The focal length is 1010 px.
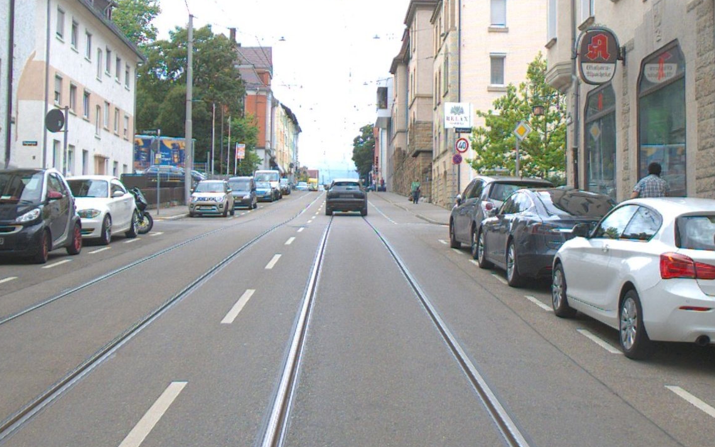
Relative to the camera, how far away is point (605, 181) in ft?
83.1

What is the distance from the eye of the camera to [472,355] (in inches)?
351

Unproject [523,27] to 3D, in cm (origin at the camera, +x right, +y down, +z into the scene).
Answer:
(940, -1063, 5704)

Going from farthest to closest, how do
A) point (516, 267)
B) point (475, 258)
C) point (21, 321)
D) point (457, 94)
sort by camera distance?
point (457, 94), point (475, 258), point (516, 267), point (21, 321)

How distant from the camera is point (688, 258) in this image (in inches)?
346

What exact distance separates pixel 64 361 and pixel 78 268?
26.3 feet

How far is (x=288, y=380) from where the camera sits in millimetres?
7637

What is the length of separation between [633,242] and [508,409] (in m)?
3.36

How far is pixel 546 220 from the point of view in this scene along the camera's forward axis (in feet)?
47.3

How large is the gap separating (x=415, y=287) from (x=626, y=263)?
4.89m

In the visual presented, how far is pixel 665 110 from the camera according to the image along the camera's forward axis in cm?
2025

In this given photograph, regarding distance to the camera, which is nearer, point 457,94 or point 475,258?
point 475,258

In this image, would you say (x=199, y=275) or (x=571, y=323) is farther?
(x=199, y=275)

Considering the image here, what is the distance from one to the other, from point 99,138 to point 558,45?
107 feet

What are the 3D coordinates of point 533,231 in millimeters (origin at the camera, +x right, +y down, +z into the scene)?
(2496, 109, 14409)

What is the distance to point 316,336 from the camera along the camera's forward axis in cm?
974

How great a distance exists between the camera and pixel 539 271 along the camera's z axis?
14.5 metres

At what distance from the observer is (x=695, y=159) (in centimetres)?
1765

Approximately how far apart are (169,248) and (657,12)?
10708 millimetres

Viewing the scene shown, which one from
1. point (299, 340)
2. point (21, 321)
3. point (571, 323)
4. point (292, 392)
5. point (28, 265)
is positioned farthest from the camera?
point (28, 265)

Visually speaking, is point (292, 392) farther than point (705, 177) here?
No

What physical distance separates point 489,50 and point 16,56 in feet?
113

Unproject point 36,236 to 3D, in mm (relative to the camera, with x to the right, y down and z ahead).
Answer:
(-5277, 194, 16742)
